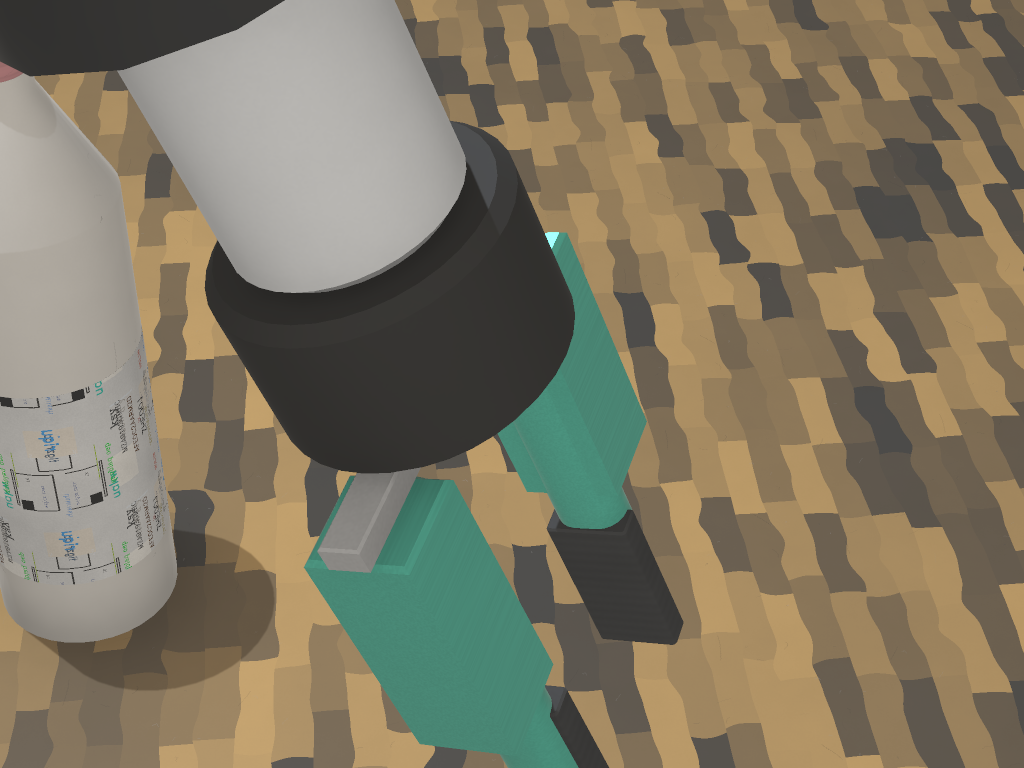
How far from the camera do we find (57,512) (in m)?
0.844

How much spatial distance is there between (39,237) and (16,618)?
237 millimetres

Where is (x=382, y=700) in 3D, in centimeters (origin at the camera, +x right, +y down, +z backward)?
(-6.2, 15.1, -87.1)

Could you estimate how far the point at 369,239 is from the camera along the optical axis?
0.946 ft

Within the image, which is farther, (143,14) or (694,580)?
(694,580)

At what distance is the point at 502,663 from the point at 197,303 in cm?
81.0

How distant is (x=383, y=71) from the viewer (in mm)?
278

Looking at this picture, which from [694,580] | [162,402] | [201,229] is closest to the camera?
[694,580]

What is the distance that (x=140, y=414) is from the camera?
0.847 metres

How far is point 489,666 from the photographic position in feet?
1.094

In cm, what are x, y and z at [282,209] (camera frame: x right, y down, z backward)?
(-3.6, -2.7, -28.2)

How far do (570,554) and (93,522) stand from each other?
1.635 ft

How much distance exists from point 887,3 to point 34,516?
0.865 metres

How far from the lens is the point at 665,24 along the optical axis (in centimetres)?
140.7

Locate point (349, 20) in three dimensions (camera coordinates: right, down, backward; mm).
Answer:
(-24, -54, -270)

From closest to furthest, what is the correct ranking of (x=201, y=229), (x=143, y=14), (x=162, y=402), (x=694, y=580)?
(x=143, y=14)
(x=694, y=580)
(x=162, y=402)
(x=201, y=229)

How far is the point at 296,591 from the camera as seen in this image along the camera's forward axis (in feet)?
3.040

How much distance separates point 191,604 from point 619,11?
2.263 ft

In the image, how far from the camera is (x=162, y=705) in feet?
2.844

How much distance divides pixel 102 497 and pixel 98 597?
0.062m

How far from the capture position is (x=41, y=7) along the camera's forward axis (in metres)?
0.243

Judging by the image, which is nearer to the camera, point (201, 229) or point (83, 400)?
point (83, 400)
